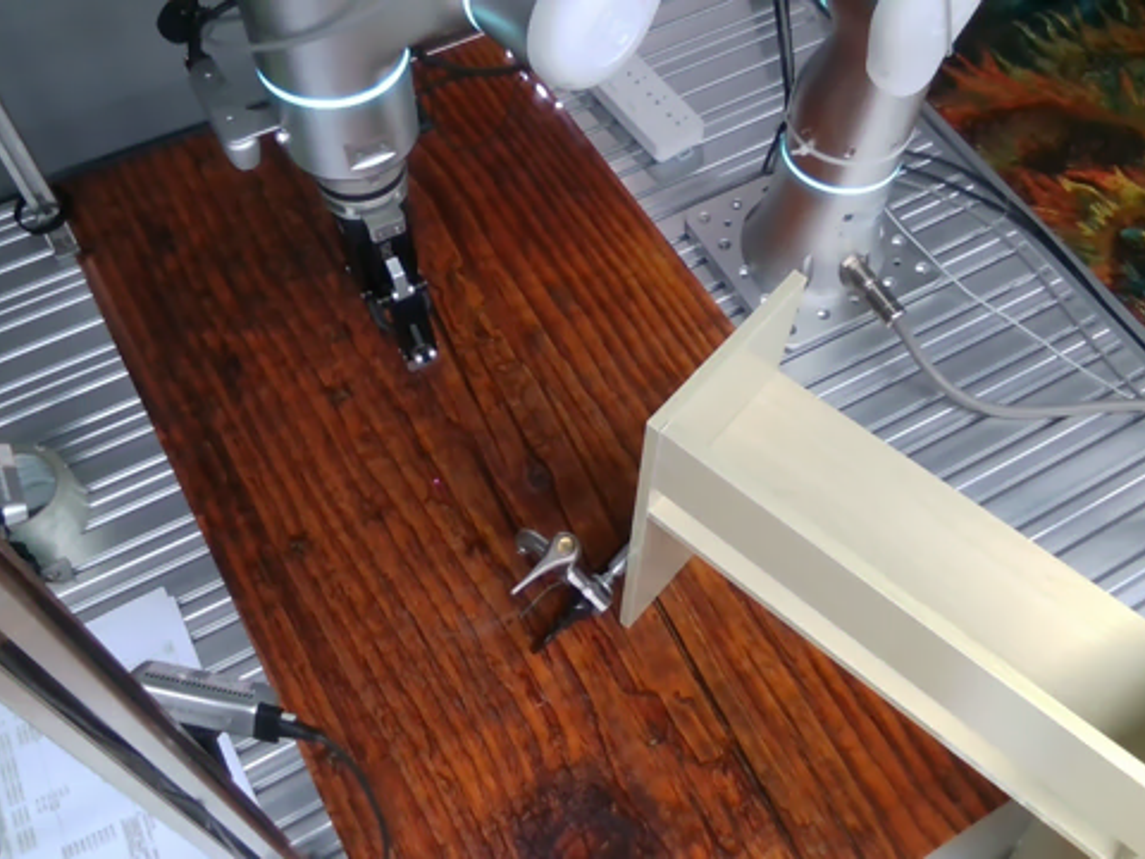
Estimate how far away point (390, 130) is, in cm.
74.7
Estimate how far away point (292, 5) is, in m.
0.637
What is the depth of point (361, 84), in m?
0.699
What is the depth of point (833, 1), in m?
0.951
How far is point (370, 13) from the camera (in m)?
0.661
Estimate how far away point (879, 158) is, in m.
1.072
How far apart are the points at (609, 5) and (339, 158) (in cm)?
21.9
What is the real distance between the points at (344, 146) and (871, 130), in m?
0.532
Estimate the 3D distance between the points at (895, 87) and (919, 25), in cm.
7.8
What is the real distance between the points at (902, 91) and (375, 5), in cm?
54.0
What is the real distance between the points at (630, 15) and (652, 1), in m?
0.019
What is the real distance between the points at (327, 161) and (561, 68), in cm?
18.8
